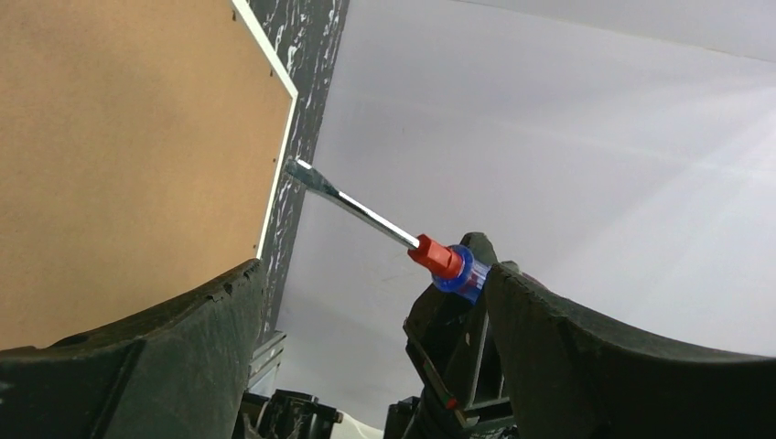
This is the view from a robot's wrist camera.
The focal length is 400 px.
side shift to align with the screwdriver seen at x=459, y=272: Right 0.039 metres.
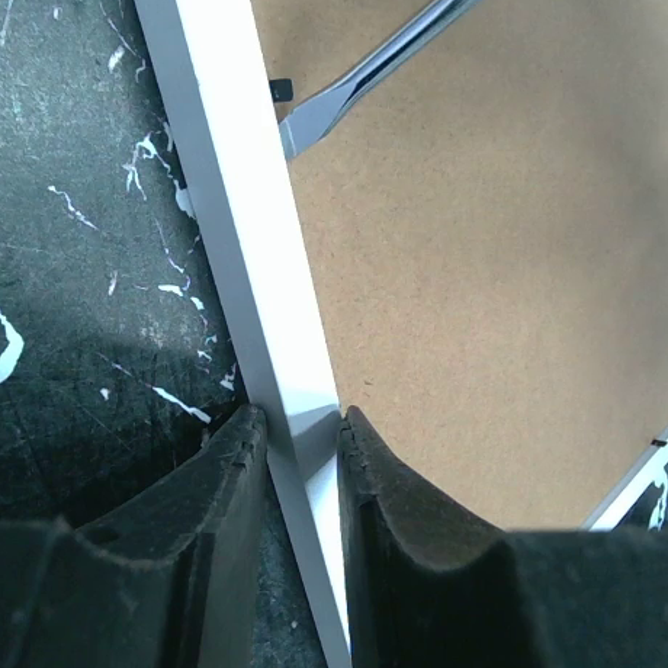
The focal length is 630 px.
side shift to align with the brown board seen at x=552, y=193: Right 0.081 metres.
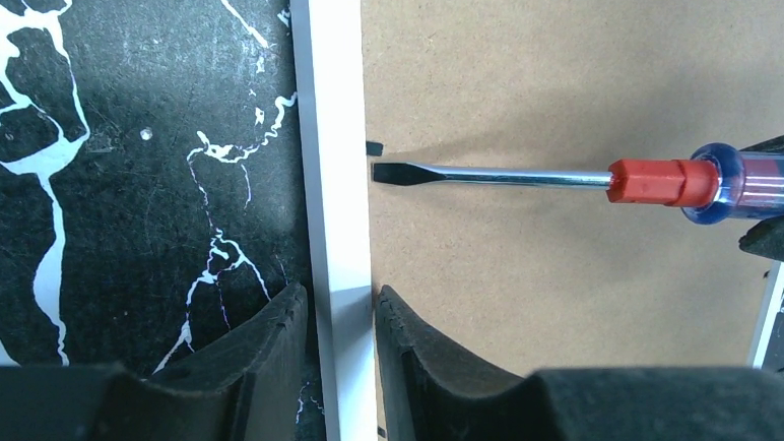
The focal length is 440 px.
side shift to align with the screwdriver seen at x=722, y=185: Right 0.109 metres.
